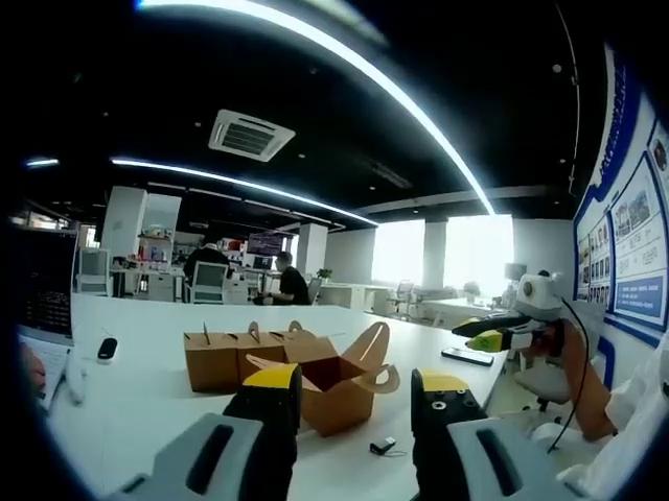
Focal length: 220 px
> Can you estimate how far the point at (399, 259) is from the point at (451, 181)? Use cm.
They're about 225.4 cm apart.
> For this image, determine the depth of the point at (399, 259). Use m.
I'd estimate 5.097 m.
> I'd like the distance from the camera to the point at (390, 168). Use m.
3.262 m from the camera.
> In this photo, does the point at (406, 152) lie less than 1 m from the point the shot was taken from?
No.
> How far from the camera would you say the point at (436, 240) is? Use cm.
I'd estimate 461.3 cm.
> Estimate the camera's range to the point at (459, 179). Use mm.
3233 mm from the camera.
